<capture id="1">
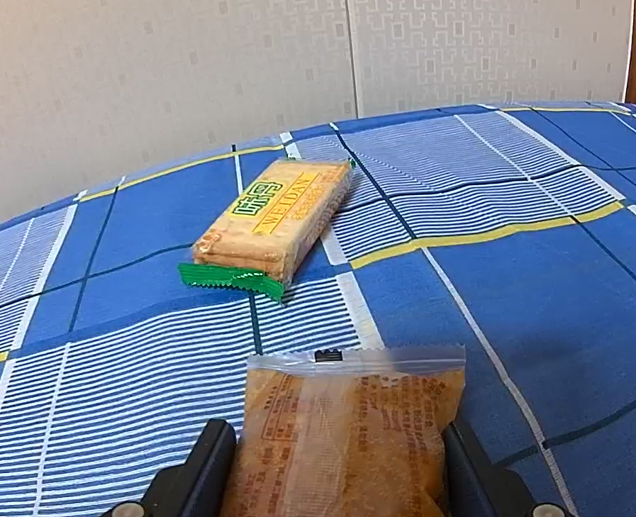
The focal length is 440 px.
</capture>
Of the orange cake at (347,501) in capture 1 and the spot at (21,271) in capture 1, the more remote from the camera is the spot at (21,271) in capture 1.
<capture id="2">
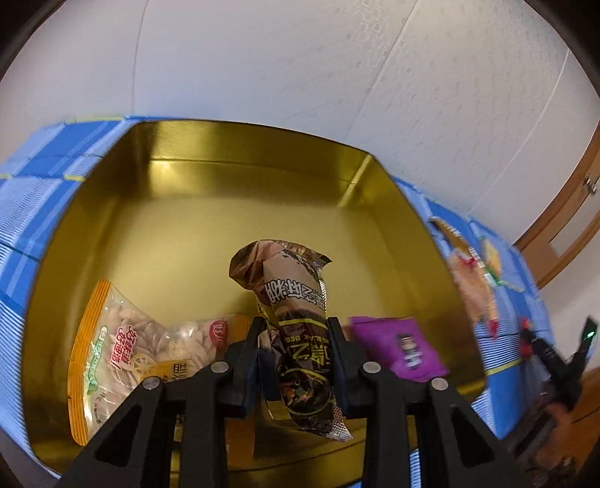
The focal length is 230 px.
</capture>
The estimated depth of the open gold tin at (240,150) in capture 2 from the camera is 22.1 cm.
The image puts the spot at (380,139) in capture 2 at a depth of 34.5 cm.
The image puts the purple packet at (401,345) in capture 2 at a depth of 12.5 cm.
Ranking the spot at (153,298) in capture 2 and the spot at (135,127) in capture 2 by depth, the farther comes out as the spot at (135,127) in capture 2.
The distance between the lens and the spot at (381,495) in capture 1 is 9.0 cm.
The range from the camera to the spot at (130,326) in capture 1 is 18.3 cm.
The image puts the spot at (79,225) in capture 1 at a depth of 27.4 cm.
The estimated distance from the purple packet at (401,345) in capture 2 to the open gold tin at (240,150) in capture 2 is 23.2 cm.
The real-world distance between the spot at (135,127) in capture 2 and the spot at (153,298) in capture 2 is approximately 17.2 cm.
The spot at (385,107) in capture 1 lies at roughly 39.3 cm from the camera.
